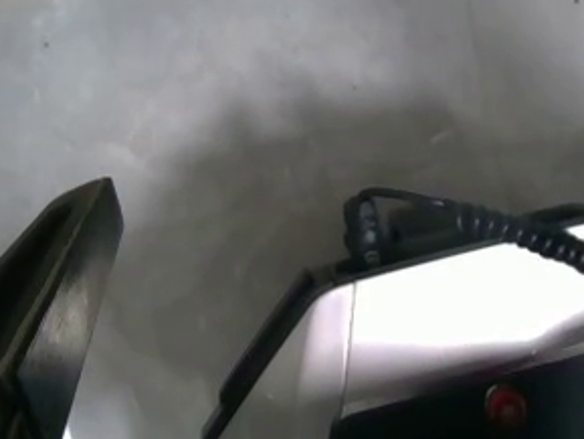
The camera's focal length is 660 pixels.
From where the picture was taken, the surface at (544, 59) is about 26.3 in away.
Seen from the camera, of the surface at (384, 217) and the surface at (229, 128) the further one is the surface at (229, 128).
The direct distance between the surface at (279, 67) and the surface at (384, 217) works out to 9.0 in.
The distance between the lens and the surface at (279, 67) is 25.2 in.
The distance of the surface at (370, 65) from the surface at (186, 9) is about 7.2 in.
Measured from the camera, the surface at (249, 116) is 25.6 in away.
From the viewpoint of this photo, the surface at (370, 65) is 25.6 in away.
